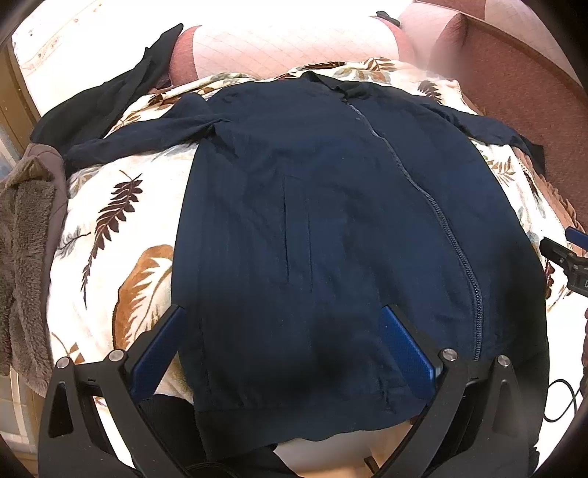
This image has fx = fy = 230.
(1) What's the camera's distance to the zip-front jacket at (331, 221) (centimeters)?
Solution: 19.6 centimeters
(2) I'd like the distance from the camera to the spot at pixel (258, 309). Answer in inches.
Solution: 6.3 inches
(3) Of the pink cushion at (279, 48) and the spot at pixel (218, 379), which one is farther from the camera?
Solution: The pink cushion at (279, 48)
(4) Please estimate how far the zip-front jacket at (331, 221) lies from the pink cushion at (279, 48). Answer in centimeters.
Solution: 49.7 centimeters
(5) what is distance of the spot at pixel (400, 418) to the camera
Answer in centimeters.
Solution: 10.8 centimeters
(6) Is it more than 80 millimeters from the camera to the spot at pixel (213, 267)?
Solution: Yes
